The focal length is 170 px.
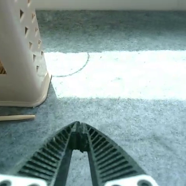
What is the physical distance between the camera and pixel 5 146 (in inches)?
7.44

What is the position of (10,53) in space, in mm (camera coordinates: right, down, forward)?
(-75, -36, 159)

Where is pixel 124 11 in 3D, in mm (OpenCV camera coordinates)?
(69, -181, 391)

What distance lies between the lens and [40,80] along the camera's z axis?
0.704 feet

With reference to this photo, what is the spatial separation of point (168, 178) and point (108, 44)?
0.743ft

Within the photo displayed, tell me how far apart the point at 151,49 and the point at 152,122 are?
14.8 cm

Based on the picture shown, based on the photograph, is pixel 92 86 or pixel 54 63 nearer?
pixel 92 86

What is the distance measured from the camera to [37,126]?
20.5 cm

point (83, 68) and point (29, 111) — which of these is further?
point (83, 68)

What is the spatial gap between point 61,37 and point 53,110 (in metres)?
0.161

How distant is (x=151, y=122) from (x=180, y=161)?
0.050m

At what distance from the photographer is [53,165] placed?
8.2 centimetres

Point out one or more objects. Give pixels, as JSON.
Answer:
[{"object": "thin wire", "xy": [81, 69]}]

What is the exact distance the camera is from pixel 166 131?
0.207 metres

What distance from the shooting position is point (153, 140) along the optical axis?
0.199 m

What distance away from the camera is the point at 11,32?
144 millimetres

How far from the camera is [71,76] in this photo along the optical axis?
0.260m

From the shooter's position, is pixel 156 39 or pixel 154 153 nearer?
pixel 154 153
